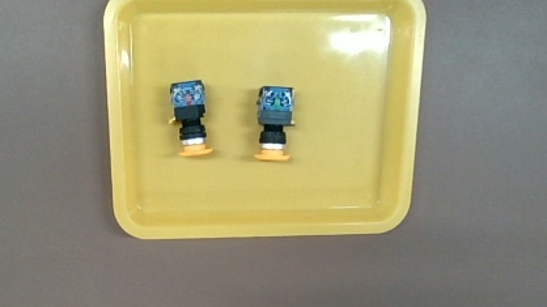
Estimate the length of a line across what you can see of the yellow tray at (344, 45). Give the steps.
Physical span ≈ 33.3 cm
Opposite edges: (109, 111), (416, 111)
Apparent span = 416 − 109 = 307 px
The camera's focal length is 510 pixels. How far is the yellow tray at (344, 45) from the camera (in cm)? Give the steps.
Distance from the camera = focal length × physical span ÷ apparent span = 510 × 33.3 ÷ 307 = 55.3 cm
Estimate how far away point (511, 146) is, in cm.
58.6
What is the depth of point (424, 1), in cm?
54.5
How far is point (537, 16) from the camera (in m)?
0.55
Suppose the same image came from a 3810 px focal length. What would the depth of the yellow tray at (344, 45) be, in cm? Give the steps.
Distance from the camera = focal length × physical span ÷ apparent span = 3810 × 33.3 ÷ 307 = 413.3 cm
